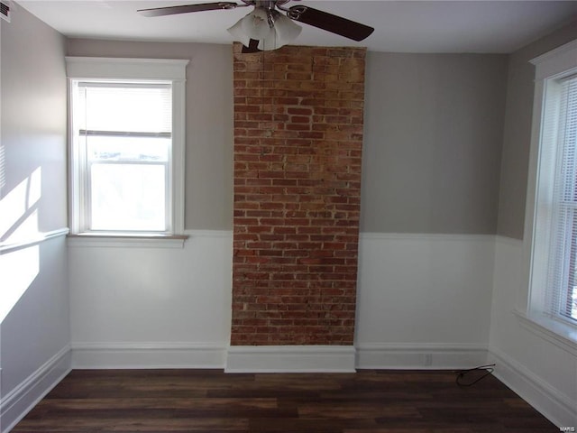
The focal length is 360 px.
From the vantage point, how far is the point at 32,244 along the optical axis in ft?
7.91

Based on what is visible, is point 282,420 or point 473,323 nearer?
point 282,420

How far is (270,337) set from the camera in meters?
2.96

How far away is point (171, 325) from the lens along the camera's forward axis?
2982mm

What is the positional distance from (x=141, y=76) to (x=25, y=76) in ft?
2.52

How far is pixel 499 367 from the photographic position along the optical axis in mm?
2953

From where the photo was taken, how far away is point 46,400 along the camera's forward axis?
2500 mm

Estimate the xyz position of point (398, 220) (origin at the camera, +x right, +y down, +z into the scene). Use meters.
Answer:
(0.93, 0.03, 3.02)

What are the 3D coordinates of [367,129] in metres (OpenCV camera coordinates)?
(0.65, -0.72, 2.94)

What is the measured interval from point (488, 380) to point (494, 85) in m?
2.43

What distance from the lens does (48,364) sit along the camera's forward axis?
260 cm

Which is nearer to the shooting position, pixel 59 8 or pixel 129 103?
pixel 59 8

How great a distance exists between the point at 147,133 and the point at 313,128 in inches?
53.4

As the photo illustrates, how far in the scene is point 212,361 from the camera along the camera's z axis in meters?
2.99

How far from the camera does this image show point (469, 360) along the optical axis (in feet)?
10.1

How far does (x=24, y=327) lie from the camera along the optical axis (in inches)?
92.7

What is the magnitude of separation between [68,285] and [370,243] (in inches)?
99.1

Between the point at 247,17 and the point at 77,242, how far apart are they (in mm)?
2280

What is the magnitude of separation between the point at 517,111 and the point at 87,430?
12.5ft

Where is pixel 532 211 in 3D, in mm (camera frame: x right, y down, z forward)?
(1783, -36, 2602)
